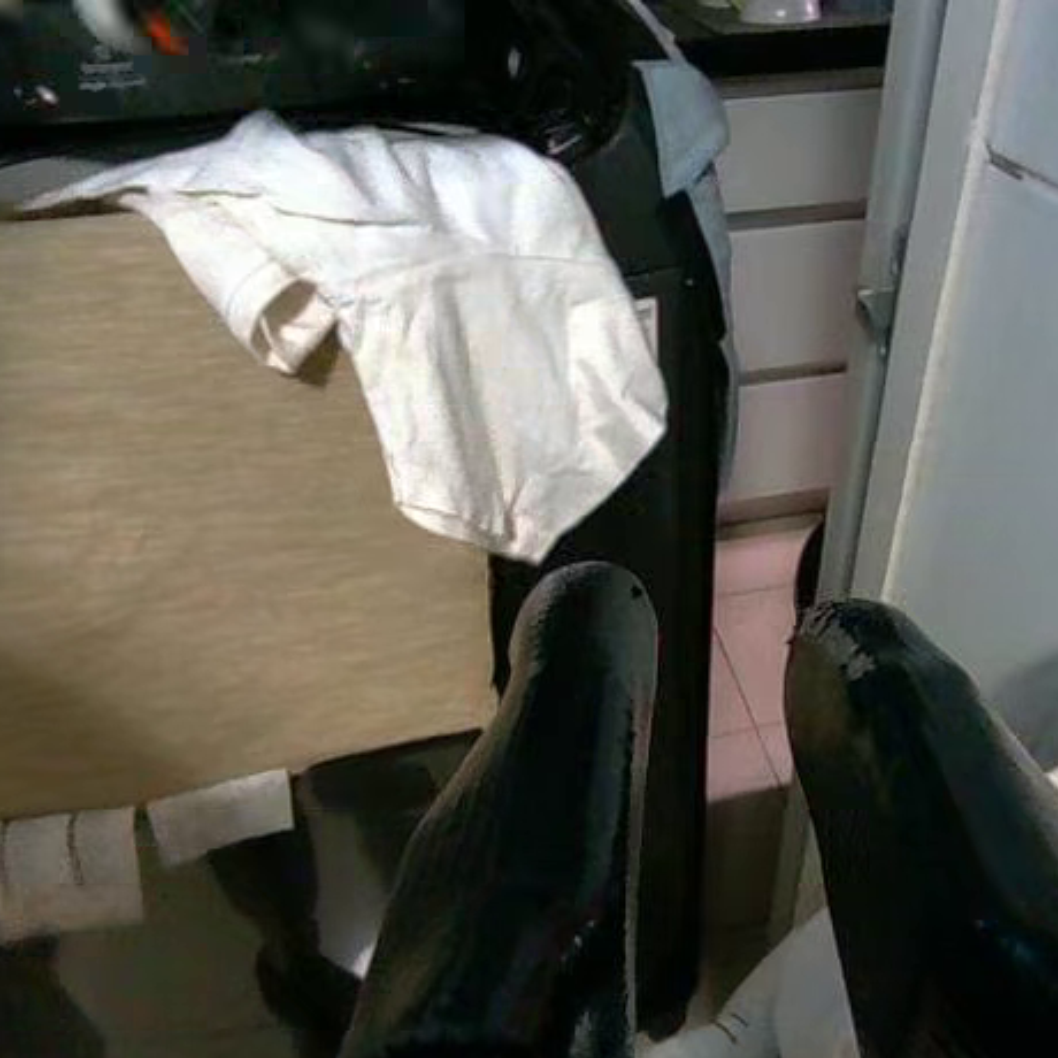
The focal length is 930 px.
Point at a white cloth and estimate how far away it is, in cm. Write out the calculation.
Position in the image: (461, 274)
Edge pixels: (230, 133), (635, 466)
Apparent span = √((635 - 230)² + (466 - 133)²) = 524 px
Actual span ≈ 19.7 cm
Depth = focal length × actual span / apparent span = 930 × 19.7 / 524 = 35.0 cm
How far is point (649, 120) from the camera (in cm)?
37.3
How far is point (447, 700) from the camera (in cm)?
46.7
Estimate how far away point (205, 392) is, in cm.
37.1
